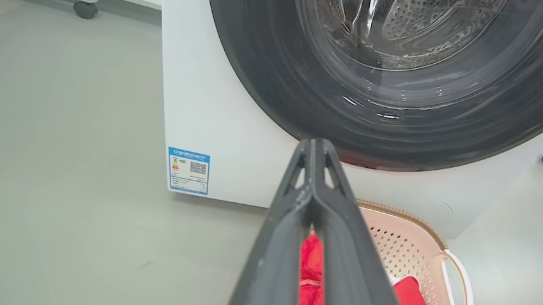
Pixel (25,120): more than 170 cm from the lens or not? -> No.
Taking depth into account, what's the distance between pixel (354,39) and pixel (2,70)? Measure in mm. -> 844 mm.
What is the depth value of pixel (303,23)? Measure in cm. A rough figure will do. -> 38 cm.
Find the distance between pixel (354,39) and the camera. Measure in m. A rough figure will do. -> 0.41 m.
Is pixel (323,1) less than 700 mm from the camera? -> Yes.
